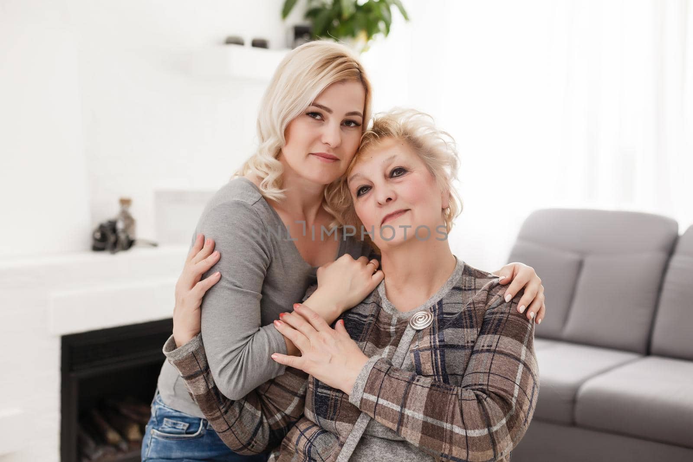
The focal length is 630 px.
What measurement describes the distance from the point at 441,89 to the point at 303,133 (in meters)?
2.81

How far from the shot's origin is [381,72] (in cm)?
435

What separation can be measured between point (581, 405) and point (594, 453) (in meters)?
0.19

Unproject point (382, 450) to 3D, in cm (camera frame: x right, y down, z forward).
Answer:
(7, 43, 123)

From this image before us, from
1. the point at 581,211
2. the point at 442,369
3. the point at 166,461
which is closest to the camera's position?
the point at 442,369

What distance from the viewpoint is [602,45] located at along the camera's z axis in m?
3.27

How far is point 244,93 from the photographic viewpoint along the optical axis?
11.8ft

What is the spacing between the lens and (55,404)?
2.64 meters

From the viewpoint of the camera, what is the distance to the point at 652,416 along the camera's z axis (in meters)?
2.23

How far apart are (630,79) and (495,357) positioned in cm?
253

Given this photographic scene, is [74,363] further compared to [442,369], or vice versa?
[74,363]

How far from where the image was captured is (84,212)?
2.88 m

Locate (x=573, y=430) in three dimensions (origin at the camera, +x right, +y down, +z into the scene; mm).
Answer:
(877, 770, 2432)

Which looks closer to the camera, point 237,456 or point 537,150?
point 237,456

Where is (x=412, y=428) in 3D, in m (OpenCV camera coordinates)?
(0.12, 0.36, 1.14)

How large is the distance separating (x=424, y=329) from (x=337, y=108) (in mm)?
530

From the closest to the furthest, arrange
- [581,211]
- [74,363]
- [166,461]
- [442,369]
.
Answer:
[442,369] → [166,461] → [74,363] → [581,211]

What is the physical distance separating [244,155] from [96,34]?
103cm

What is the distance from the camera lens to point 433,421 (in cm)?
113

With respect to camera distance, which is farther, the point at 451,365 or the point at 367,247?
the point at 367,247

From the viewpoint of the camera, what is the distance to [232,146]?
3596 millimetres

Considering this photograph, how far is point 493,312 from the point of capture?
1263mm

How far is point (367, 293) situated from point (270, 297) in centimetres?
22
